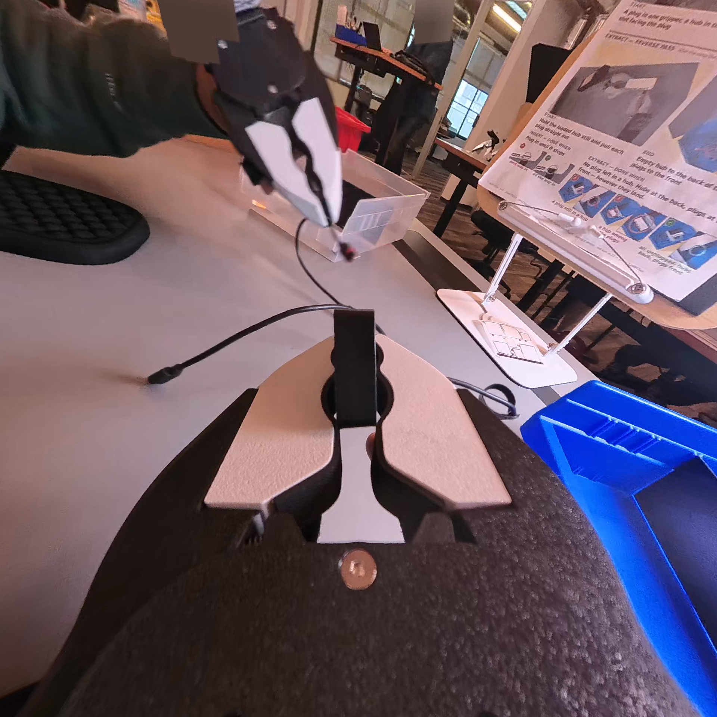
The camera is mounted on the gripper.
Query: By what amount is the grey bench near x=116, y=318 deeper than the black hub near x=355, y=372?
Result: 182 millimetres
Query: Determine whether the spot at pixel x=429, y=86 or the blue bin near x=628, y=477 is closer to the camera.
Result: the blue bin near x=628, y=477
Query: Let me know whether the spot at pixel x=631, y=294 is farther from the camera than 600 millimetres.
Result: no
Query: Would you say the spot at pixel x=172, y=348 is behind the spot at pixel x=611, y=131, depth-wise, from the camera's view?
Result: no
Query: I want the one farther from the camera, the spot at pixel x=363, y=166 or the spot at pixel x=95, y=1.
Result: the spot at pixel x=95, y=1
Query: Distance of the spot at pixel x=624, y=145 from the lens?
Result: 341 millimetres
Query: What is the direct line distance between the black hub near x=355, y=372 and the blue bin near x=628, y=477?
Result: 376 millimetres
